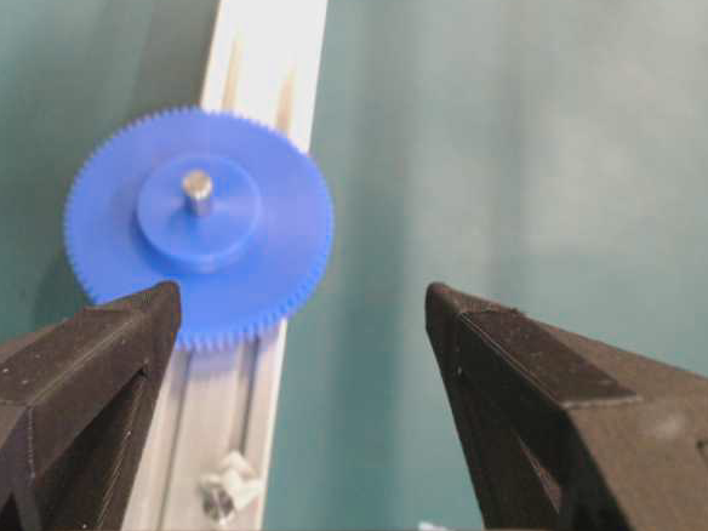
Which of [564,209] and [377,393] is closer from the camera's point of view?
[377,393]

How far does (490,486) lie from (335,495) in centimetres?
22.4

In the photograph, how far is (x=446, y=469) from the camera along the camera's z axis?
35.5cm

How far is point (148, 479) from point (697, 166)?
1.151 ft

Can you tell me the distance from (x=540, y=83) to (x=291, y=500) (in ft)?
0.953

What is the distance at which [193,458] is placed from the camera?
0.327m

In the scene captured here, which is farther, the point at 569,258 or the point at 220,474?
the point at 569,258

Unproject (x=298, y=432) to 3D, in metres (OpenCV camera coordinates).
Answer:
(-0.026, 0.077, 0.356)

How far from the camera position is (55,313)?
36.7 cm

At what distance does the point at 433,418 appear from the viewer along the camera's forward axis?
365mm

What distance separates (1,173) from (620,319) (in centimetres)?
33.0

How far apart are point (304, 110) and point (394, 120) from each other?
0.054 metres

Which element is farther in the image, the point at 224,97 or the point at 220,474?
the point at 224,97

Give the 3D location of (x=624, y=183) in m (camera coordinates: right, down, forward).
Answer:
(0.154, -0.047, 0.444)

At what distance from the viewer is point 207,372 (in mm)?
346

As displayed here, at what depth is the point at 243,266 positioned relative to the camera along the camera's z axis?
0.339 m

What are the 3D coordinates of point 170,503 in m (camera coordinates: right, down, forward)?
(-0.076, 0.099, 0.316)

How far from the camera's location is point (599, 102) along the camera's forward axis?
18.62 inches

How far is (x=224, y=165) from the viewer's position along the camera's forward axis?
1.143 ft

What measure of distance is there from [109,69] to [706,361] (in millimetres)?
360

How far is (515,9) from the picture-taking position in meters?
0.506
